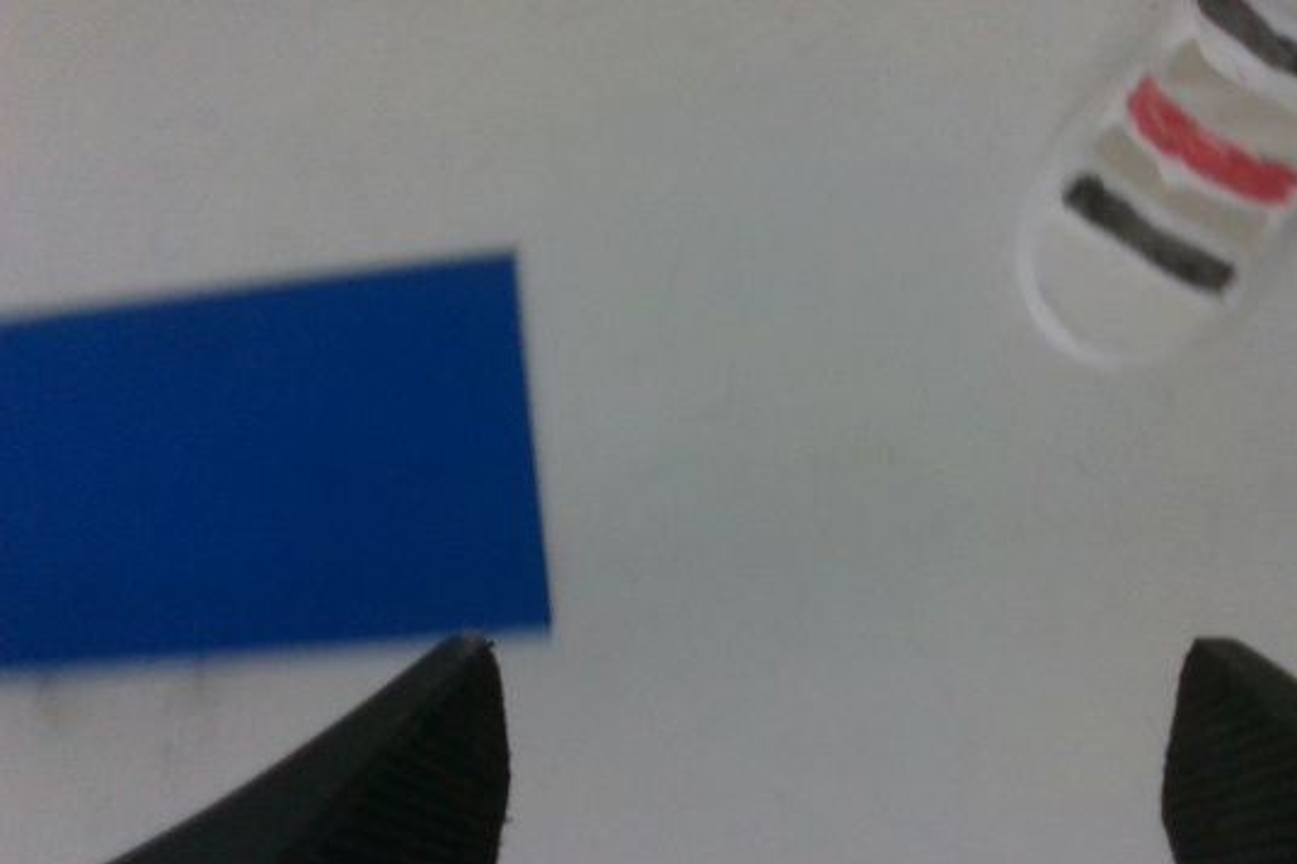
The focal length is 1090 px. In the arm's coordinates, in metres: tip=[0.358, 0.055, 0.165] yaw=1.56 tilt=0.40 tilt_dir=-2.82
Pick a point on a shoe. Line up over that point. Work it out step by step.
Shoe: pixel (1198, 156)
Going straight down, the gripper lands at: (885, 581)
Gap right in the image ≈ 0.065 m
Gap up in the image ≈ 0.094 m
Image right, in the arm's axes = (cos(yaw), sin(yaw)) = (cos(1.56), sin(1.56)) = (0.011, 1.000)
Image up, in the arm's axes = (-sin(yaw), cos(yaw)) = (-1.000, 0.011)
Move = gap right × image right + gap up × image up = 0.065 × (0.011, 1.000) + 0.094 × (-1.000, 0.011) = (-0.093, 0.066) m
New position = tip + move = (0.358, 0.055) + (-0.093, 0.066) = (0.265, 0.121) m
Distance to move = √((-0.093)² + 0.066²) = 0.114 m
Lined up before moving (within 0.02 m)? 0.114 ≥ 0.02, so no
